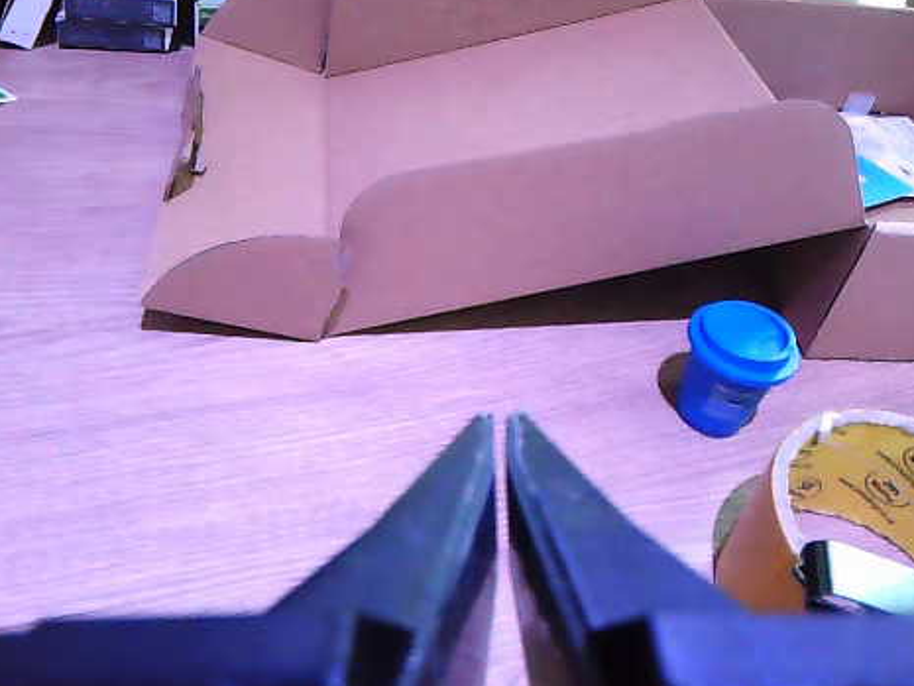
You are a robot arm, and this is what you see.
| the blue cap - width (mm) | 37 |
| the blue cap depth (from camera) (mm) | 295 |
